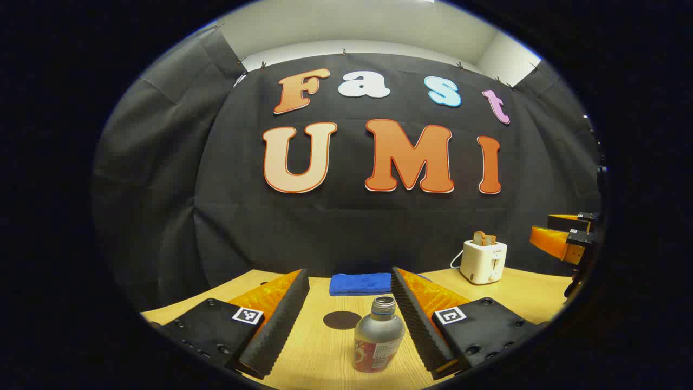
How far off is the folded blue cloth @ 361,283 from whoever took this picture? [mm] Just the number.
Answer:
483
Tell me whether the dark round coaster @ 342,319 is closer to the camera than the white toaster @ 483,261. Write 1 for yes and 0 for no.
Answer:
1
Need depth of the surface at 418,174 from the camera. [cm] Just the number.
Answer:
59
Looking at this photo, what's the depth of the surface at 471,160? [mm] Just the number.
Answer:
595
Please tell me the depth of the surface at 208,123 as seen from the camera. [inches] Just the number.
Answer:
22
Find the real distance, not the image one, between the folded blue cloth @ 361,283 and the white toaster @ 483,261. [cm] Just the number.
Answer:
44
